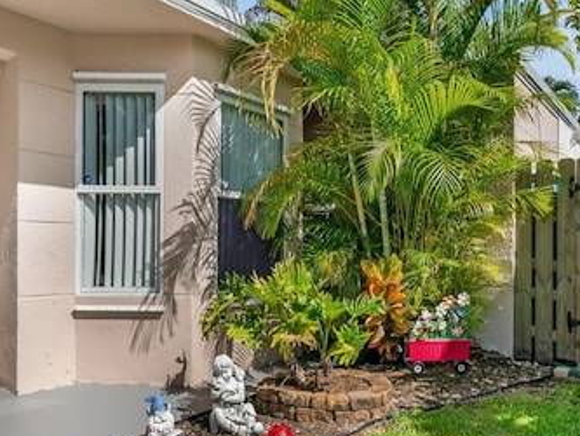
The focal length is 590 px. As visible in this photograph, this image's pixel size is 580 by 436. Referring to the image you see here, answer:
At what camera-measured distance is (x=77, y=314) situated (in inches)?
188

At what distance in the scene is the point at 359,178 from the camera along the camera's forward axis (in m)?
4.81

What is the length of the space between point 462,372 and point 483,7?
3061 millimetres

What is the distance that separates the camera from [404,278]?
4.86m

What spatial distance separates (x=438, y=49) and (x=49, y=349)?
4.02 meters

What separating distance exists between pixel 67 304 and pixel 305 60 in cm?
273

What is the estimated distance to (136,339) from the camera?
472 cm

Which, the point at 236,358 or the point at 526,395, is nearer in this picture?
the point at 526,395

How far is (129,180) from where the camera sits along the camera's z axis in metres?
4.87

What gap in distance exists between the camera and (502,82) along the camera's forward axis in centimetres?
527

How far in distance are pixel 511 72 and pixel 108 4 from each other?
339 cm

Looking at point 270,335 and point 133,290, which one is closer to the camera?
point 270,335

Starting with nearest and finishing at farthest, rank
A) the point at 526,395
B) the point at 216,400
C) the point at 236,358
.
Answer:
the point at 216,400, the point at 526,395, the point at 236,358

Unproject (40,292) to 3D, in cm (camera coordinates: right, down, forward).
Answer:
(-197, 59, 455)

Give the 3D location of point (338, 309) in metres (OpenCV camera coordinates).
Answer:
(0.32, 0.61, 3.90)

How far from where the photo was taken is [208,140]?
496 cm

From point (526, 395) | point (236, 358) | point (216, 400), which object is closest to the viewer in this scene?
point (216, 400)

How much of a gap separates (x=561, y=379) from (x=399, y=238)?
5.83ft

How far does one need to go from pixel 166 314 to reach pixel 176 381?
55 centimetres

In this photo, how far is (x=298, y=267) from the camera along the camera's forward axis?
4085 millimetres

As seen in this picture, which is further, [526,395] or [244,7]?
[244,7]

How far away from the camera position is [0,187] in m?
4.56

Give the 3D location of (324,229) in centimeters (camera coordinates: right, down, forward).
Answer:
(31, 11, 527)
